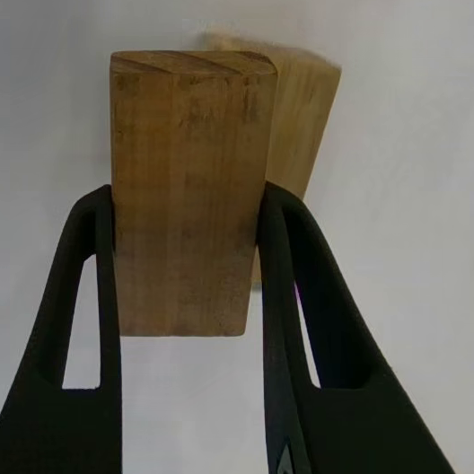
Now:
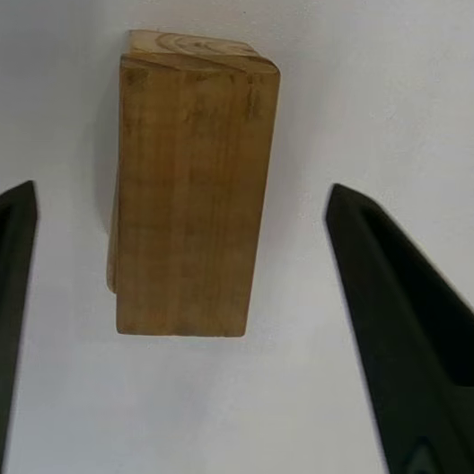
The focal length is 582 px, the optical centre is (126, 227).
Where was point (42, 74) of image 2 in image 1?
[83, 70]
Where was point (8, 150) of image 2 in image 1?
[44, 143]
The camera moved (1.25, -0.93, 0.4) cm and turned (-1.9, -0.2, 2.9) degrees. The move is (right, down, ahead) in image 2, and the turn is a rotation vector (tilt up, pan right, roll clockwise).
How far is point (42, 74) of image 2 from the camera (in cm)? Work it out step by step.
In image 1: (83, 70)
Lens distortion: small
Corrected for the turn = (83, 70) rotated by (1.9, 0.2, -2.9) degrees = (76, 52)
Parallax in x = 76 - 42 = 34 px
Pixels from centre = 76 - 126 = -50 px
Depth = (focal length · move right - pixels from centre · move ahead) / parallax = (582 · 1.25 - (-50) · 0.4) / 34 = (727.5 - (-20)) / 34 = 747.5 / 34 = 22.0 cm
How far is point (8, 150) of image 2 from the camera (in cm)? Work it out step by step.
In image 1: (44, 143)
Lens distortion: small
Corrected for the turn = (44, 143) rotated by (1.9, 0.2, -2.9) degrees = (41, 127)
Parallax in x = 41 - 8 = 33 px
Pixels from centre = 41 - 126 = -85 px
Depth = (focal length · move right - pixels from centre · move ahead) / parallax = (582 · 1.25 - (-85) · 0.4) / 33 = (727.5 - (-34)) / 33 = 761.5 / 33 = 23.1 cm
